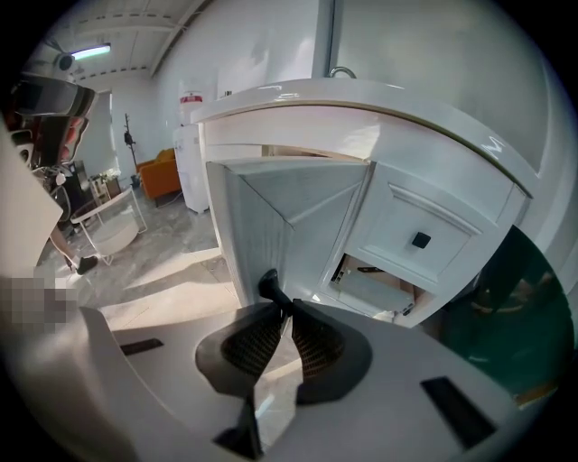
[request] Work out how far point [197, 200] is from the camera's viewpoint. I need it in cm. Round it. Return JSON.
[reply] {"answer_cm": 112}
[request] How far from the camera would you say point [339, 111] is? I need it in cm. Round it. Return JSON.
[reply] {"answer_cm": 19}
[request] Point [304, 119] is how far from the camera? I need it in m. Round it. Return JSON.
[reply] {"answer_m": 0.23}
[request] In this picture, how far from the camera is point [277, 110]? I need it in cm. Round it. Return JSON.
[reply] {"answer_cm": 25}
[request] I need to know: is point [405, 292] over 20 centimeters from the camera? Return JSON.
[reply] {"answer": true}
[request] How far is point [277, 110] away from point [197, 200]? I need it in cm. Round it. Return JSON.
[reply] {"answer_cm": 121}
